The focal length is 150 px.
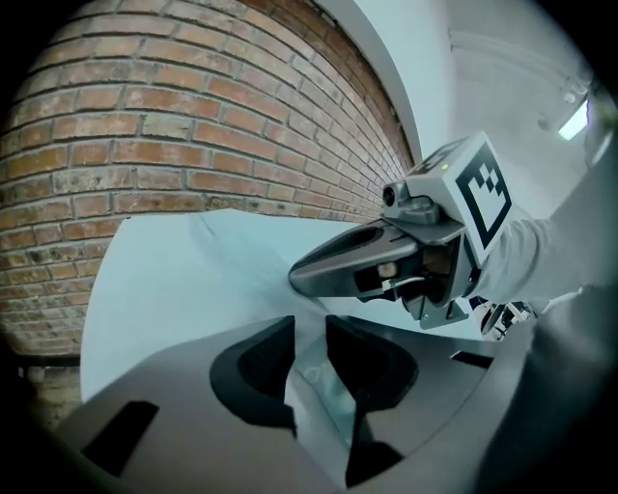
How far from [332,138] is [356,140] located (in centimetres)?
17.0

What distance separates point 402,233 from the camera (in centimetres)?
9.5

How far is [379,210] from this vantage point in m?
1.205

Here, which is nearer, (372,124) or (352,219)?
(372,124)

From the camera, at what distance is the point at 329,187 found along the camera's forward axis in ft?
2.098

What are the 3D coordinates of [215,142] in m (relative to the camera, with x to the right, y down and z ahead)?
(-0.231, -0.254, 0.275)

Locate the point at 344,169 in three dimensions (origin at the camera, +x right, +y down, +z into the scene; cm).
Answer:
(16.0, -36.3, 63.4)

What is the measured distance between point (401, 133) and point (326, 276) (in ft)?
4.053

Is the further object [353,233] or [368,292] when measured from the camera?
[353,233]

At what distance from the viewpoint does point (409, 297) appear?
0.107 meters

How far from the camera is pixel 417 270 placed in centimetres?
8.8

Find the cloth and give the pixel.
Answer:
(174, 280)

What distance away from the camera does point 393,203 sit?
11.4 centimetres

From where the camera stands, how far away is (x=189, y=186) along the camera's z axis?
290 mm

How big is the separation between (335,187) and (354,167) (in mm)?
159

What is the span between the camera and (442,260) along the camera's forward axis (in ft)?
0.238

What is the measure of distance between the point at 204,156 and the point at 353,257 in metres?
0.407

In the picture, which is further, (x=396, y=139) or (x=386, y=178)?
(x=386, y=178)
